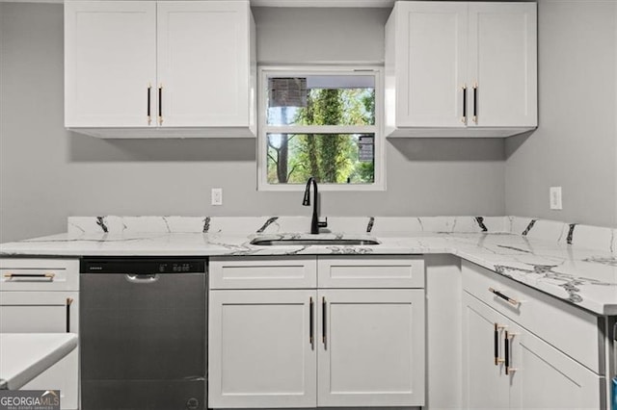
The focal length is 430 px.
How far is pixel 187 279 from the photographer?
199 cm

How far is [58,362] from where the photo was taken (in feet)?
2.33

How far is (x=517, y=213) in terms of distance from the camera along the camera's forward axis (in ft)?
8.65

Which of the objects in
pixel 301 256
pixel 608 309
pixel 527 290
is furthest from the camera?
pixel 301 256

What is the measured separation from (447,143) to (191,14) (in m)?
1.71

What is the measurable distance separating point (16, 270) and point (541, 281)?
215 centimetres

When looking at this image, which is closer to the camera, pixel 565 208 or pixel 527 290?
pixel 527 290

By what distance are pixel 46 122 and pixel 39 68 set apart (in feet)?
1.11

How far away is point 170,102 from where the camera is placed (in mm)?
2373

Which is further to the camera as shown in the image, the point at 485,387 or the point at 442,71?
the point at 442,71

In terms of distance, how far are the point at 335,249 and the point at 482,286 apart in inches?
25.6

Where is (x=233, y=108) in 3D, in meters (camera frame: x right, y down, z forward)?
(-0.41, -0.53, 2.38)

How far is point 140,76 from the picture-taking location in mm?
2365

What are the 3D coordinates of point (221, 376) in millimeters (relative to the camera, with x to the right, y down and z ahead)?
(-407, 803, 2023)

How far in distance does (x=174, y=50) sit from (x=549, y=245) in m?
2.15

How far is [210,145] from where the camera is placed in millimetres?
2746

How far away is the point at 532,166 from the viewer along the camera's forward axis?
2.47m

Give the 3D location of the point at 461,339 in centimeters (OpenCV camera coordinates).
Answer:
(72, 63, 203)

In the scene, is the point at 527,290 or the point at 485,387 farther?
the point at 485,387

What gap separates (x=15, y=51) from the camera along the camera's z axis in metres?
2.72

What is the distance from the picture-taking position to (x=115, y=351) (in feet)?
6.50

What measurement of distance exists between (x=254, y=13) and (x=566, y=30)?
5.80 ft

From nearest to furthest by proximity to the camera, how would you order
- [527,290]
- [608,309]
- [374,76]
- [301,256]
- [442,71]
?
[608,309] → [527,290] → [301,256] → [442,71] → [374,76]
